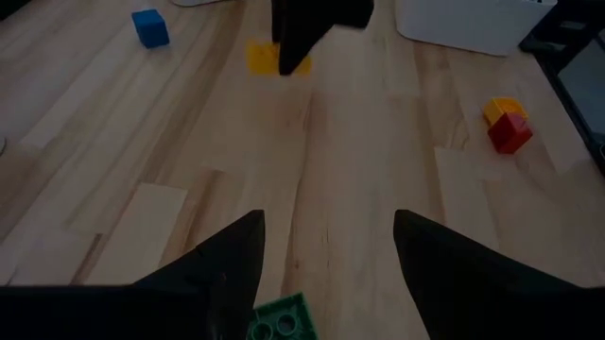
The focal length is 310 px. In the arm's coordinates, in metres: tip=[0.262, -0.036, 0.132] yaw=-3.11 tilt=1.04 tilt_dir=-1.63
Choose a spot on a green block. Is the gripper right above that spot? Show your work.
Green block: pixel (282, 321)
Spot straight below the gripper: (295, 313)
Offset right in the image ~ -0.009 m
Offset up in the image ~ -0.005 m
Image right, in the arm's axes = (cos(yaw), sin(yaw)) = (cos(-3.11), sin(-3.11)) = (-1.000, -0.032)
Image up, in the arm's axes = (-sin(yaw), cos(yaw)) = (0.032, -1.000)
Move = offset right * image right + offset up * image up = -0.009 * (-1.000, -0.032) + (-0.005) * (0.032, -1.000) = (0.009, 0.005) m
Goal = tip + move = (0.262, -0.036) + (0.009, 0.005) = (0.271, -0.031) m
Length of the move = sqrt(0.009**2 + 0.005**2) = 0.010 m
Lined up (within 0.02 m)? 0.010 < 0.02, so yes
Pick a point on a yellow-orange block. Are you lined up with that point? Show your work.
Yellow-orange block: pixel (501, 105)
Spot straight below the gripper: (295, 313)
Offset right in the image ~ 0.233 m
Offset up in the image ~ 0.228 m
Image right, in the arm's axes = (cos(yaw), sin(yaw)) = (cos(-3.11), sin(-3.11)) = (-1.000, -0.032)
Image up, in the arm's axes = (-sin(yaw), cos(yaw)) = (0.032, -1.000)
Move = offset right * image right + offset up * image up = 0.233 * (-1.000, -0.032) + 0.228 * (0.032, -1.000) = (-0.226, -0.235) m
Goal = tip + move = (0.262, -0.036) + (-0.226, -0.235) = (0.036, -0.271) m
Length of the move = sqrt((-0.226)**2 + (-0.235)**2) = 0.326 m
Lined up (within 0.02 m)? 0.326 >= 0.02, so no
